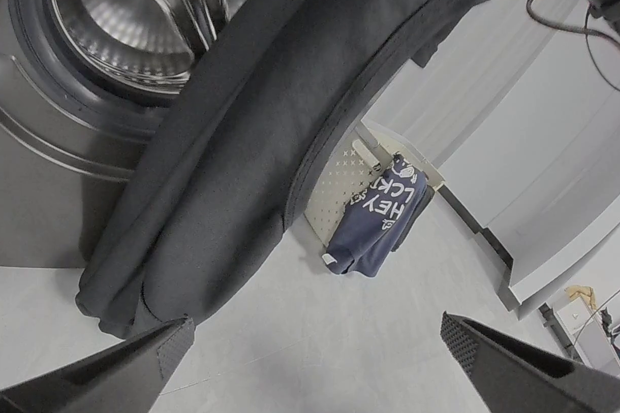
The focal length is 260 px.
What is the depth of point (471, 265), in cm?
148.9
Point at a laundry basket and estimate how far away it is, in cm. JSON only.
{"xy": [342, 179], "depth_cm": 73.7}
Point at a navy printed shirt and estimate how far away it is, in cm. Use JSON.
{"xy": [381, 226], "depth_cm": 63.5}
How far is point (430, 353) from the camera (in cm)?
71.0
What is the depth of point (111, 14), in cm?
33.8
